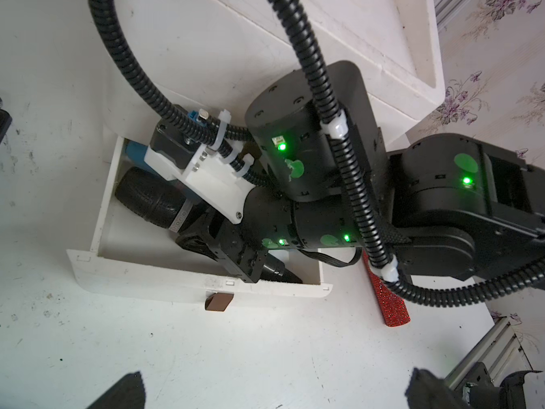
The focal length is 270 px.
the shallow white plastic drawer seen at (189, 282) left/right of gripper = left
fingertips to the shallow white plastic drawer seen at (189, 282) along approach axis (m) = 0.141
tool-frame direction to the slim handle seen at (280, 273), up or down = down
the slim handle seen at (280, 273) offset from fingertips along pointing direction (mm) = 195
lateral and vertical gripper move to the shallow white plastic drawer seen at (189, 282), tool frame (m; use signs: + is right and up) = [-0.082, -0.065]
